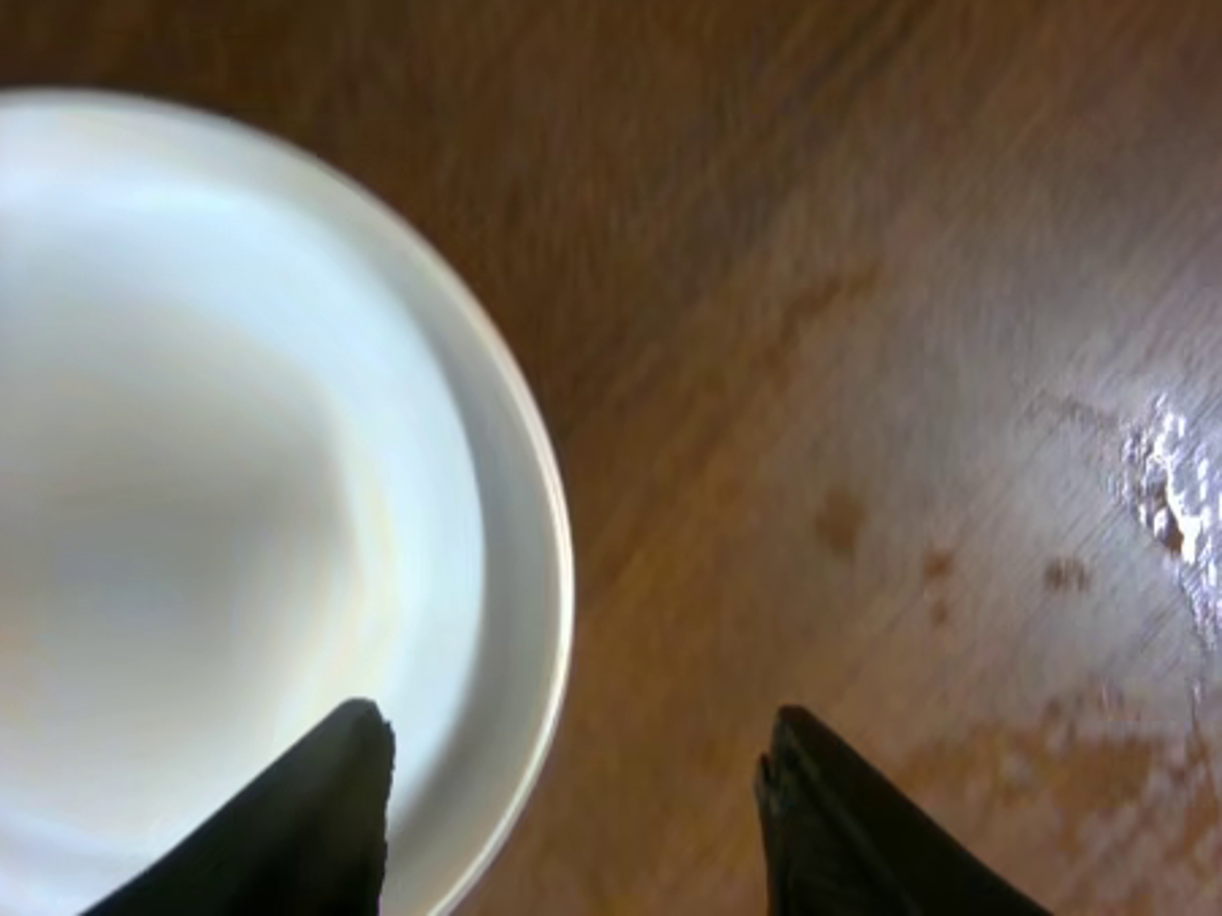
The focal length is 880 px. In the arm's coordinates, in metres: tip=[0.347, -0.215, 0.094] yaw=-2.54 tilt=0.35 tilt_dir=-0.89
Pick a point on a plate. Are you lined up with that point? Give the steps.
Plate: at (117, 378)
Where the gripper would land: (582, 552)
Offset right in the image ~ -0.102 m
Offset up in the image ~ 0.036 m
Image right, in the arm's axes = (cos(yaw), sin(yaw)) = (cos(-2.54), sin(-2.54)) = (-0.824, -0.566)
Image up, in the arm's axes = (-sin(yaw), cos(yaw)) = (0.566, -0.824)
Move = offset right * image right + offset up * image up = -0.102 * (-0.824, -0.566) + 0.036 * (0.566, -0.824) = (0.104, 0.028) m
Goal = tip + move = (0.347, -0.215) + (0.104, 0.028) = (0.451, -0.187) m
Distance to move = sqrt(0.104**2 + 0.028**2) = 0.108 m
Lined up (within 0.02 m)? 0.108 >= 0.02, so no
